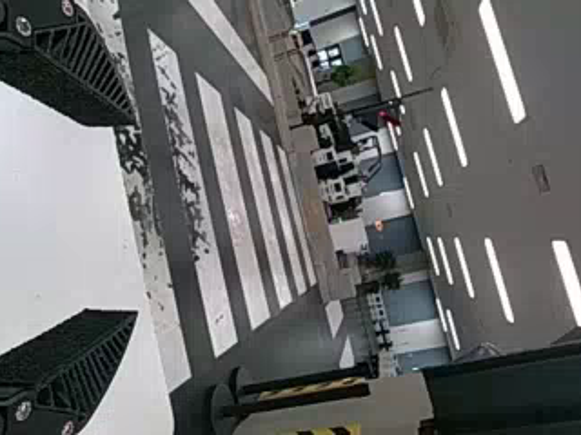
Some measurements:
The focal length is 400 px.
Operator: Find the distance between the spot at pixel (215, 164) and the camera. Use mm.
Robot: It's 3259 millimetres away.
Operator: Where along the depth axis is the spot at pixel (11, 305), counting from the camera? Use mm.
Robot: About 410 millimetres.
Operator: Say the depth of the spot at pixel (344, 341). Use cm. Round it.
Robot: I'd say 763 centimetres.
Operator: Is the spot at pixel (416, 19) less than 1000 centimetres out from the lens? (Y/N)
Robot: Y
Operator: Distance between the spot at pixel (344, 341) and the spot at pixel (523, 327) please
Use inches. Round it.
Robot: They're about 127 inches apart.
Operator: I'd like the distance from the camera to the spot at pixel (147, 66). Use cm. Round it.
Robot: It's 252 centimetres away.
